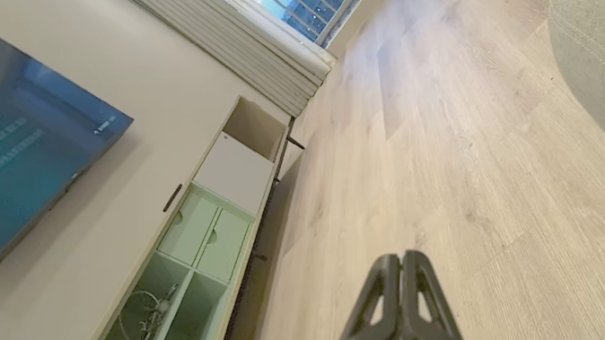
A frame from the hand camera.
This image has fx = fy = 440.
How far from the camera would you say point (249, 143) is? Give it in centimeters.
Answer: 264.5 cm
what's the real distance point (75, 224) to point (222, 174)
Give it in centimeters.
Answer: 60.2 cm
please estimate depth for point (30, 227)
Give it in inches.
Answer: 72.1 in
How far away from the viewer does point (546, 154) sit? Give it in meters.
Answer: 0.795 m
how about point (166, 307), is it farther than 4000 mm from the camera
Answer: no
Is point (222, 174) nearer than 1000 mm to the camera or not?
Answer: no
